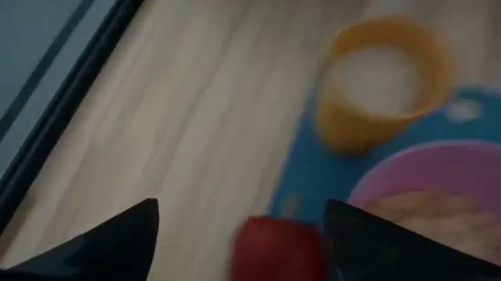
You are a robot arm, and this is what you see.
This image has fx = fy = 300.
### How far away is the pink bowl at 463,166 from the hand's fingertips?
roughly 19.1 centimeters

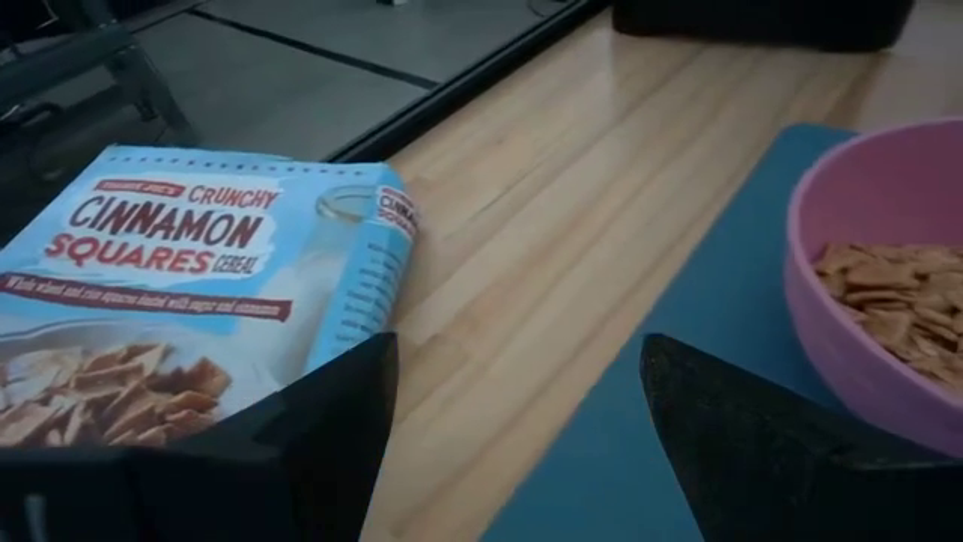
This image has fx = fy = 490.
### How far away is the pink bowl at 877,194 from the hand's fingertips?
roughly 18.7 centimeters

